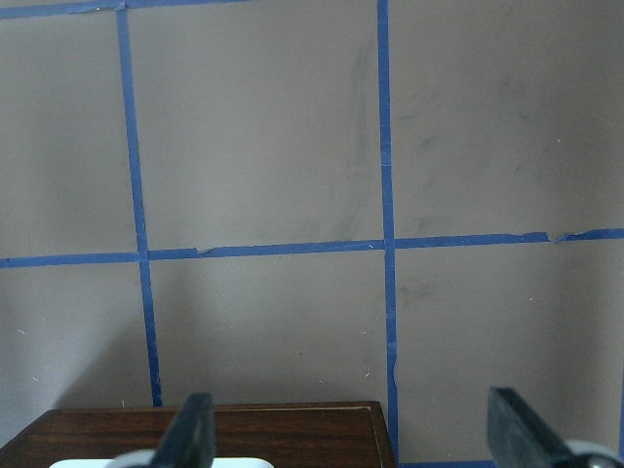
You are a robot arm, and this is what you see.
The point at column 313, row 375 appears at a camera distance of 47 cm.
The point at column 291, row 449 lies at roughly 39 cm from the camera.
The z-distance from the camera to the point at column 79, row 84 is 43 cm.
From where the picture was taken, the point at column 200, row 108 is about 43 cm away.
Seen from the camera, the point at column 143, row 97 lies at a depth of 43 cm.
